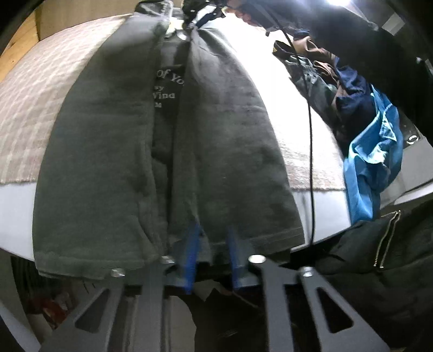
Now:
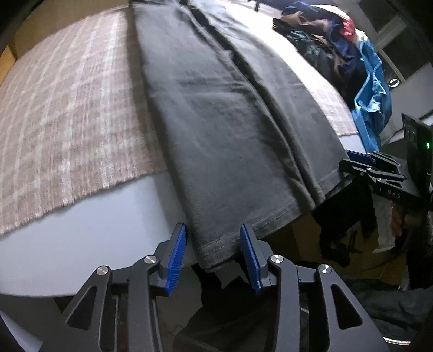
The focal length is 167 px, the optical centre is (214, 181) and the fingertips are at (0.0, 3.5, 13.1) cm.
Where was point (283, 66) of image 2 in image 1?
[246, 85]
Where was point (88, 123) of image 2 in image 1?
[29, 127]
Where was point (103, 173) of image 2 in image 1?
[19, 170]
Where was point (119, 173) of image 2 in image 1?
[25, 174]
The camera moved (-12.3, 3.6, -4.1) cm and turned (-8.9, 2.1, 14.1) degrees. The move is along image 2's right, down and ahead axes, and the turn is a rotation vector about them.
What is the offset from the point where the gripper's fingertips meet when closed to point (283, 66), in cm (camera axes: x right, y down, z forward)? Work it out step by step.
Same point in image 1: (246, 85)
Lens distortion: too large to triangulate
Estimated depth ~ 21.4 cm
Right of the camera ~ 11.5 cm
Down from the camera ~ -19.3 cm
Offset = (right, down, depth) - fingertips = (11.5, -19.3, 21.4) - (0.0, 3.5, 13.1) = (11.5, -22.8, 8.3) cm
Would closing now pinch that exact spot? no
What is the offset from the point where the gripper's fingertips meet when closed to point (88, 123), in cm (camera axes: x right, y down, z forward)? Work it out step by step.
Same point in image 1: (29, 127)
Lens distortion: too large to triangulate
Estimated depth ~ 12.0 cm
Right of the camera ~ -12.2 cm
Down from the camera ~ -5.6 cm
Offset = (right, down, depth) - fingertips = (-12.2, -5.6, 12.0) - (0.0, 3.5, 13.1) = (-12.2, -9.1, -1.1) cm
Would closing now pinch that exact spot? no
